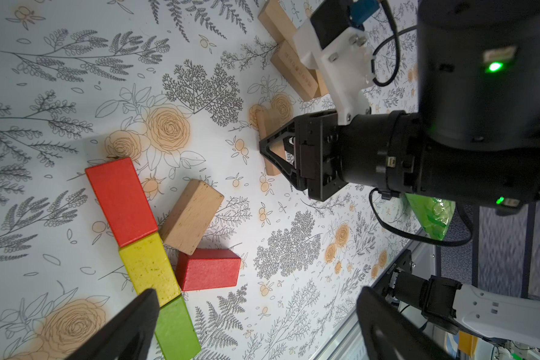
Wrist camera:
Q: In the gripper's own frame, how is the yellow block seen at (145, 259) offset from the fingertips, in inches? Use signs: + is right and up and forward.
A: (-3.5, -1.5, +2.3)
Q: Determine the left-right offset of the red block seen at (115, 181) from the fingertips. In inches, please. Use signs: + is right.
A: -4.0
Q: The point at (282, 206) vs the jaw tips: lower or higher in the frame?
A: higher
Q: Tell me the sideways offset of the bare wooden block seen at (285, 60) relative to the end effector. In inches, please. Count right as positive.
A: +1.5
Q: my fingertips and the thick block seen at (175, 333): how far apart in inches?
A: 5.3
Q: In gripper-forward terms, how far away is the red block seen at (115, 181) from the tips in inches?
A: 2.8
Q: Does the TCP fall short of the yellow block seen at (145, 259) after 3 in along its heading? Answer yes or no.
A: no
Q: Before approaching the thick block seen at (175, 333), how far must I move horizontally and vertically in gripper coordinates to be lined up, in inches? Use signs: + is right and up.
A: (-2.8, -4.2)
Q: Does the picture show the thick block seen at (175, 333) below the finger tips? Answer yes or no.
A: yes
